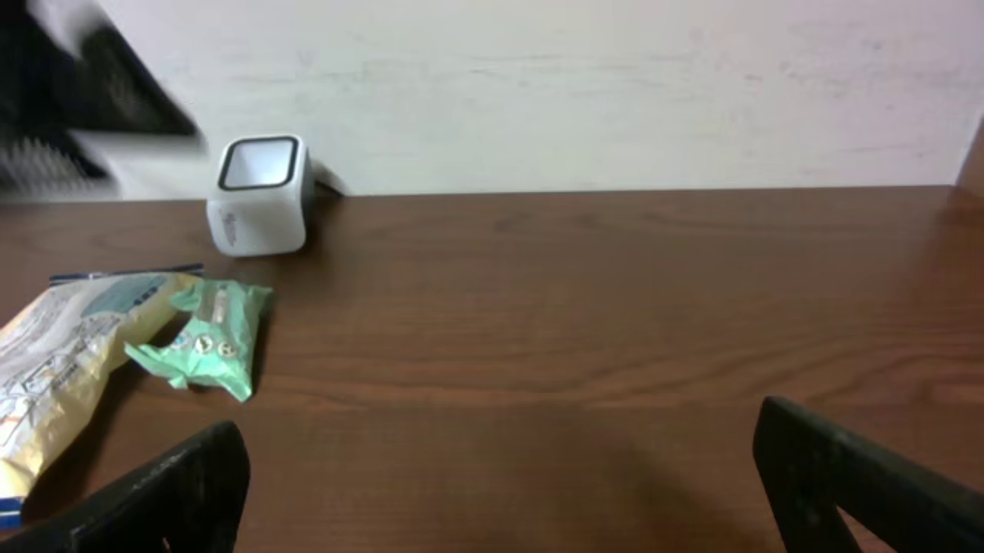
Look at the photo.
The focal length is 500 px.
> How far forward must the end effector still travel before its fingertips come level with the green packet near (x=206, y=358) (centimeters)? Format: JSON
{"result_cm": 20.0}
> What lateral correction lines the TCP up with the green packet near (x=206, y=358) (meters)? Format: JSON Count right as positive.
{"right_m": -0.185}
